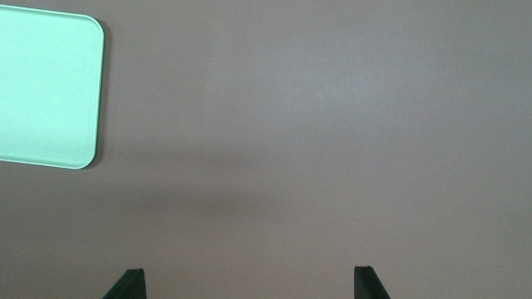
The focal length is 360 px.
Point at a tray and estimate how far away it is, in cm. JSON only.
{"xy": [39, 57], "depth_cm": 61.4}
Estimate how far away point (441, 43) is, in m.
0.61
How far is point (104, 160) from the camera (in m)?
0.63
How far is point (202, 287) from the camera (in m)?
0.66
